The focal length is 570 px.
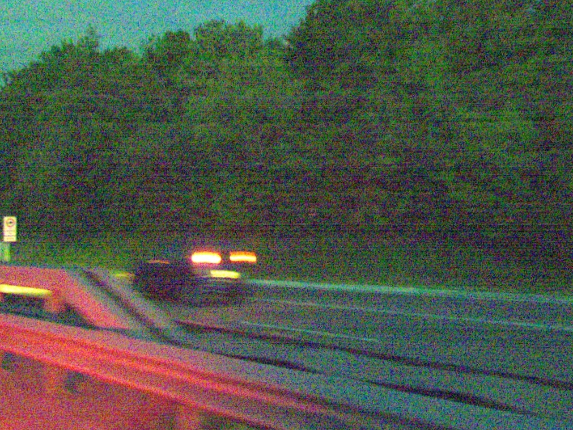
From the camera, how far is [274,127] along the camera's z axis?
25.1 meters

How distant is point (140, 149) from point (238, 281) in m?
19.6

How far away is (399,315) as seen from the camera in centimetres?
1165

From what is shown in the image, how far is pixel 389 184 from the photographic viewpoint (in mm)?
22390

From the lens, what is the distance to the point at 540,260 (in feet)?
63.8

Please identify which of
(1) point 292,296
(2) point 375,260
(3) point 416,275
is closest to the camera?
(1) point 292,296

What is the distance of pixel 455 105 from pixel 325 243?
849cm

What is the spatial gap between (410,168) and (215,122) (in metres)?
10.0

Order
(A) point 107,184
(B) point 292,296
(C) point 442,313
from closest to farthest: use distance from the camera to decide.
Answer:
(C) point 442,313 → (B) point 292,296 → (A) point 107,184

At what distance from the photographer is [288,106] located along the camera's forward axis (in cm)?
2534

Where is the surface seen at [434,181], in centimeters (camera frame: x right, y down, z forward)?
(544, -119, 2078)

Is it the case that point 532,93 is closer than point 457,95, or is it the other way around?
point 532,93

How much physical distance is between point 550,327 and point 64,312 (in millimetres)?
9284

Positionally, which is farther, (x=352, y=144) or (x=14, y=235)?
(x=14, y=235)

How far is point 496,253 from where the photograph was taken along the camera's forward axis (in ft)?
67.0

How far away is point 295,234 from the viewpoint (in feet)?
84.0

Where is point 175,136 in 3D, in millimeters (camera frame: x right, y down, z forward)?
(-6060, -4199, 31012)

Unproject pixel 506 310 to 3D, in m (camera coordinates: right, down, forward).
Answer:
(5.12, 2.15, 13.18)

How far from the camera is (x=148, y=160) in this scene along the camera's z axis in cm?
3330

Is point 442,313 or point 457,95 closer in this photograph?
point 442,313

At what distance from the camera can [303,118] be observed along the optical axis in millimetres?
27624

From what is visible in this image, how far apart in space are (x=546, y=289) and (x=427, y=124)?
8.34 meters

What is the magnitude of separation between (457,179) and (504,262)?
131 inches
